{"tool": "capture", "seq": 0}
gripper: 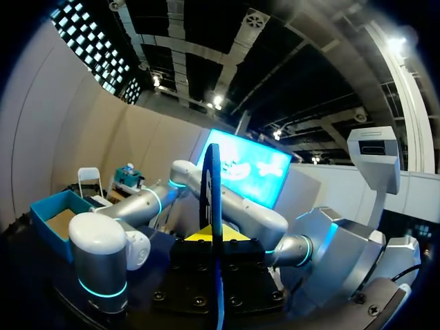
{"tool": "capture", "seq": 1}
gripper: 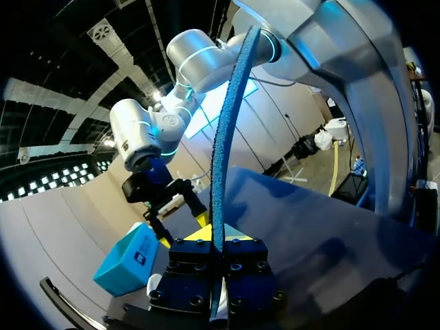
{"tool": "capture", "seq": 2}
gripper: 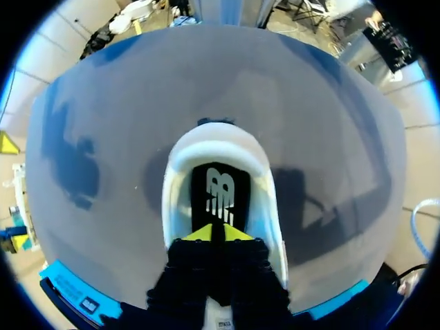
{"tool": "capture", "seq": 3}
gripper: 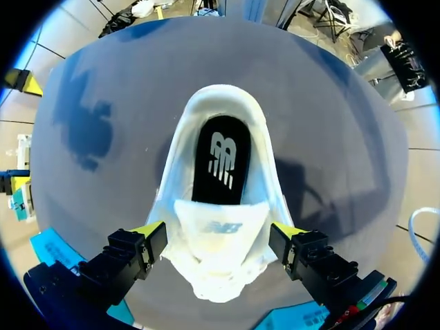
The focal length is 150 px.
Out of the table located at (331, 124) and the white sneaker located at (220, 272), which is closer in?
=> white sneaker
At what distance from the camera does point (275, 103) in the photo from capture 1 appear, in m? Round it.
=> 2.1
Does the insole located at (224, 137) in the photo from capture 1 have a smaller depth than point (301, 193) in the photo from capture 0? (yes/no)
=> Yes
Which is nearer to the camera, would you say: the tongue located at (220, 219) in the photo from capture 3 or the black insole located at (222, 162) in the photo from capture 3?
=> tongue
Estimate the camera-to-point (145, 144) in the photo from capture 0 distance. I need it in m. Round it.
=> 2.3
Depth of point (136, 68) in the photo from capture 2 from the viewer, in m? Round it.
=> 0.2
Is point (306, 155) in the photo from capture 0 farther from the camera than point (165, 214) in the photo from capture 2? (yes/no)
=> Yes
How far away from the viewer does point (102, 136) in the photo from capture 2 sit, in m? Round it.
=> 0.2
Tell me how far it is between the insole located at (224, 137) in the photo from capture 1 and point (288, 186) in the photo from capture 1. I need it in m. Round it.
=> 0.4
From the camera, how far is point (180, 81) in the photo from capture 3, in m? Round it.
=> 0.2
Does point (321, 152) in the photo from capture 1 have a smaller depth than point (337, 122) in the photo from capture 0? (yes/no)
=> Yes
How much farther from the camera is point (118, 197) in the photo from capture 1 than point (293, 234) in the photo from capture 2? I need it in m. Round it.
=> 2.0
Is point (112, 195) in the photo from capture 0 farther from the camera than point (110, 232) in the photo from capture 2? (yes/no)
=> Yes
